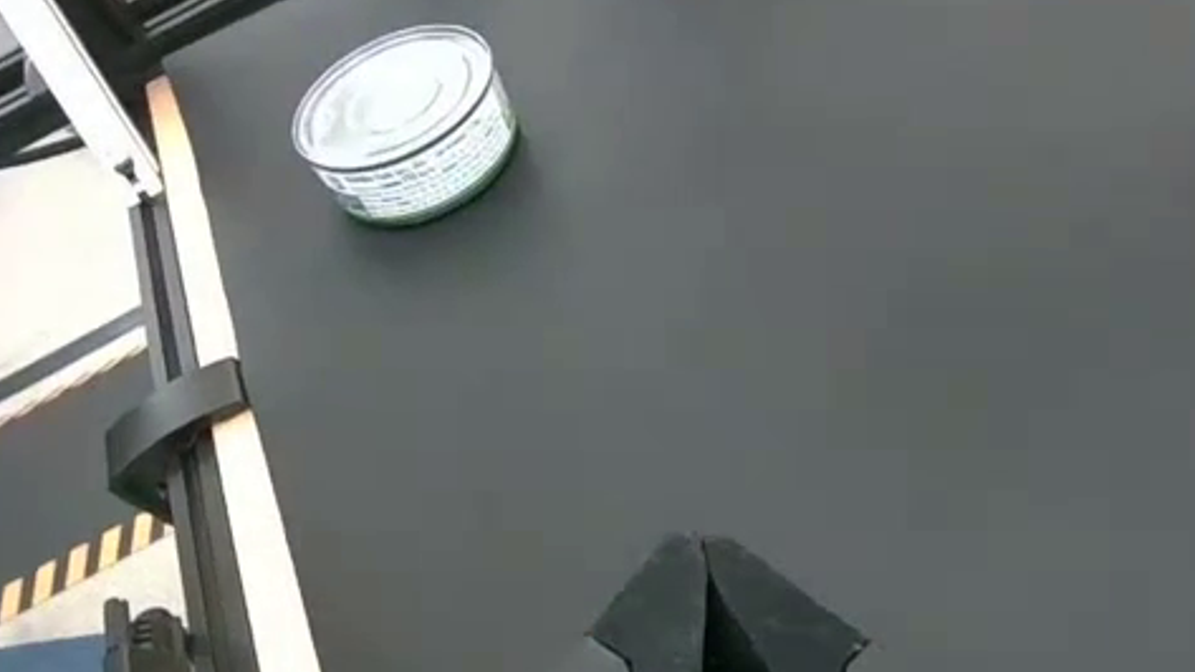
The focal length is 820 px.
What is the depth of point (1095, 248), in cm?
24.4
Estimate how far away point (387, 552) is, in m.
0.251
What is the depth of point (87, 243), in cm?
190.8
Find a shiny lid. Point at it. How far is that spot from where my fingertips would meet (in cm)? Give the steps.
Where the fingertips would meet: at (703, 563), depth ~ 10.9 cm
Shiny lid: at (402, 89), depth ~ 32.4 cm
Forward = object depth - fingertip depth = 32.4 - 10.9 = 21.5 cm
Right of the fingertips ~ -9.8 cm
Down from the fingertips ~ -15.1 cm
Total distance = sqrt(forward**2 + right**2 + down**2) = sqrt(21.5**2 + (-9.8)**2 + (-15.1)**2) = 28.0 cm
